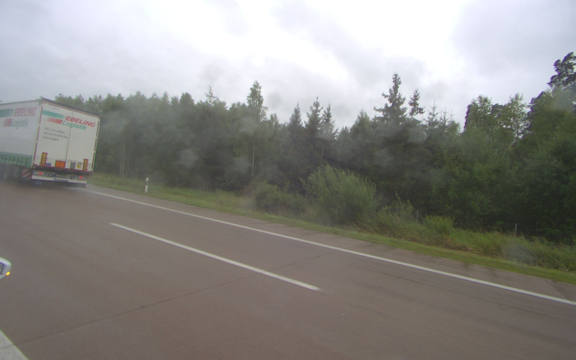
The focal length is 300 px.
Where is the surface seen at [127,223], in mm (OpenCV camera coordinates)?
(-4406, 931, 8052)

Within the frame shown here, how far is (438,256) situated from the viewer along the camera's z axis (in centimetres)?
991

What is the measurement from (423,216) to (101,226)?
21259 millimetres

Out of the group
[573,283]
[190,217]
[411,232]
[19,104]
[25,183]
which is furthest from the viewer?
[411,232]

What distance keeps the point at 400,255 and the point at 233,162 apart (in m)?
29.5

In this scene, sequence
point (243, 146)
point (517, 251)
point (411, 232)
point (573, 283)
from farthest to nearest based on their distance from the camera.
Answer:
point (243, 146) → point (411, 232) → point (517, 251) → point (573, 283)

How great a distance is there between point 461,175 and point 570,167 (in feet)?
22.4

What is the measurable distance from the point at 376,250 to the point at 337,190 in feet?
33.4

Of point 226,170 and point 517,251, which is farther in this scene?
point 226,170

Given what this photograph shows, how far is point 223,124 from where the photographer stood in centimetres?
4088

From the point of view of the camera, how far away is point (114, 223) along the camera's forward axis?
7.97m

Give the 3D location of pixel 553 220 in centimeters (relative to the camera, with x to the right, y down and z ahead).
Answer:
(1970, 231, 2211)

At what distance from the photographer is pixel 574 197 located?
1832cm

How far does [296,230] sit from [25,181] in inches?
489

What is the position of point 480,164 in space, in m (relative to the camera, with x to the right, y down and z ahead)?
(12.56, -1.47, 19.48)

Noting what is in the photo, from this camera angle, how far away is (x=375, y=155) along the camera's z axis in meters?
23.9

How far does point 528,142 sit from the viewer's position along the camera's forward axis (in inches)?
995

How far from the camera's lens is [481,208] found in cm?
2156

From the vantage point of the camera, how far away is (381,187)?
24304mm

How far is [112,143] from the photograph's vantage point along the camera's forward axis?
598 inches

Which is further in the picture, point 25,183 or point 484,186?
point 484,186

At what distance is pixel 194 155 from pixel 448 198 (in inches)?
1078

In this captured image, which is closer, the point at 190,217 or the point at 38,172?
the point at 190,217
